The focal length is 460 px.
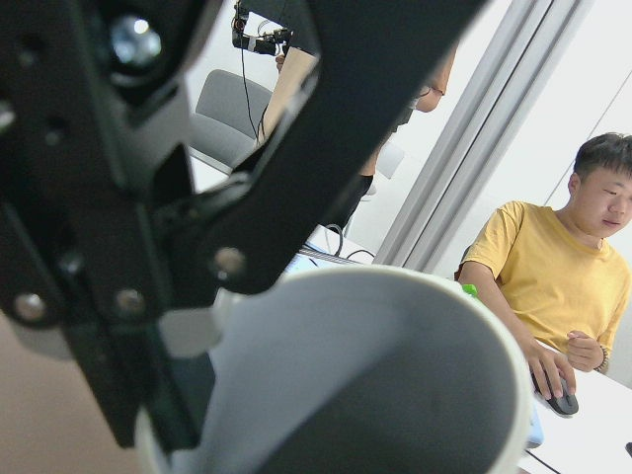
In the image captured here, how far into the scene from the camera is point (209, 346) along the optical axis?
8.5 cm

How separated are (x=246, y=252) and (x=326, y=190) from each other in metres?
0.02

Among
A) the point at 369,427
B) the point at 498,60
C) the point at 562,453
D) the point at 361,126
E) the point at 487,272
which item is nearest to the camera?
the point at 361,126

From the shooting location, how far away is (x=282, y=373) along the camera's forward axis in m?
0.14

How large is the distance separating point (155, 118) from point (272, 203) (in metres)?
0.02

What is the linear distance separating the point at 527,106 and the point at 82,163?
1.395 feet

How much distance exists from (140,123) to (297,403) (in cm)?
11.0

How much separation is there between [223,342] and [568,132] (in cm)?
237.4

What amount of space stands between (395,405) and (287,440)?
0.123 ft

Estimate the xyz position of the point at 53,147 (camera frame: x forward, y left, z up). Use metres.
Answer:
(0.061, 0.035, 0.012)

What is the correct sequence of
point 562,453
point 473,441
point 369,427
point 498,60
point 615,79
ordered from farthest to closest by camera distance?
point 615,79
point 562,453
point 498,60
point 369,427
point 473,441

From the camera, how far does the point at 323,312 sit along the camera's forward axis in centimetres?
14.1

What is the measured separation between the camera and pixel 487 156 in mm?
430

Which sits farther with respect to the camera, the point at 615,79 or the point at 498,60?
the point at 615,79

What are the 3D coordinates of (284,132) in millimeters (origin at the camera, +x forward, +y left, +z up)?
(63, 4, 14)

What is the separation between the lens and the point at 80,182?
64 mm

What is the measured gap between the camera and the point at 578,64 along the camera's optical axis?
2.03 m

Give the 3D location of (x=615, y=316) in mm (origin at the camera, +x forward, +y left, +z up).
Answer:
(1335, -875, -238)

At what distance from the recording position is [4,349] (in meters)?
0.39

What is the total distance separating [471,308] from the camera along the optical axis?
0.13 meters

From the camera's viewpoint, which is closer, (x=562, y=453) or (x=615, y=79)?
(x=562, y=453)

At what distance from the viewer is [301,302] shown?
137mm

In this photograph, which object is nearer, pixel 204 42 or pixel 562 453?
pixel 204 42
